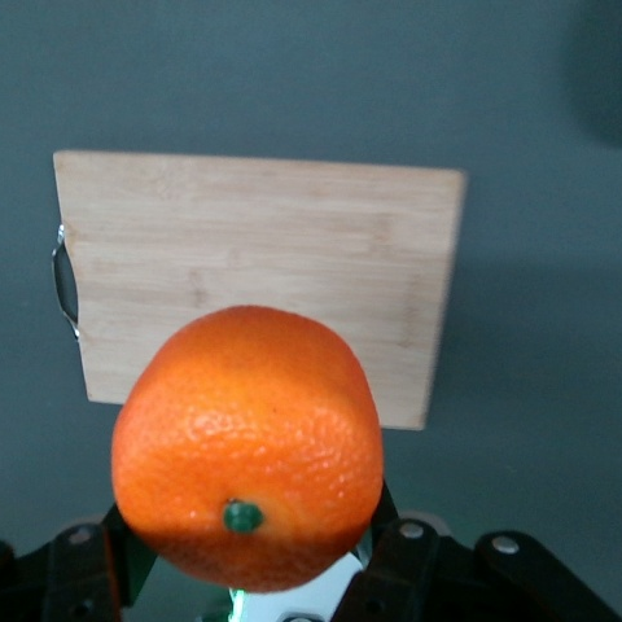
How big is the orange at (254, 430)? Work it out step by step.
Actual size ≈ 6.9 cm
Endpoints: (217, 582), (284, 312)
Size in the image = √((284 − 217)² + (582 − 312)²) = 278 px
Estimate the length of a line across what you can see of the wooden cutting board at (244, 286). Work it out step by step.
Actual size ≈ 32.8 cm
Endpoints: (74, 275), (445, 300)
Size in the image = √((445 − 74)² + (300 − 275)²) = 372 px
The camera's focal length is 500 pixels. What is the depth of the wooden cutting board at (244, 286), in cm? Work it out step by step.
Distance from the camera = focal length × actual size ÷ size in the image = 500 × 32.8 ÷ 372 = 44.1 cm
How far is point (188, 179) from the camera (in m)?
0.408
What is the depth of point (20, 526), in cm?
59.4
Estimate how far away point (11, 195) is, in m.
0.437
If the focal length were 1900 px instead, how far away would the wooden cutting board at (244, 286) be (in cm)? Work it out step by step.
Distance from the camera = focal length × actual size ÷ size in the image = 1900 × 32.8 ÷ 372 = 167.5 cm
